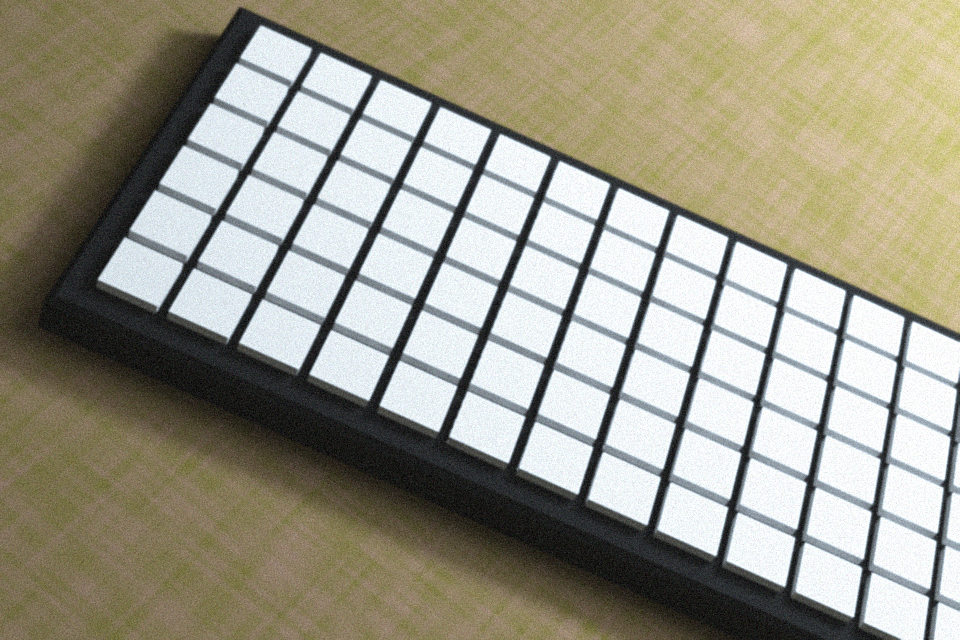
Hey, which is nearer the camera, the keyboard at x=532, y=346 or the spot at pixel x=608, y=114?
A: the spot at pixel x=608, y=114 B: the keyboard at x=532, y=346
B
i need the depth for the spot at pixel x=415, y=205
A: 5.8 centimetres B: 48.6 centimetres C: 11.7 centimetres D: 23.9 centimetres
B
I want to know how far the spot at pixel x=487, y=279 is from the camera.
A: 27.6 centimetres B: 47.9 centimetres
B
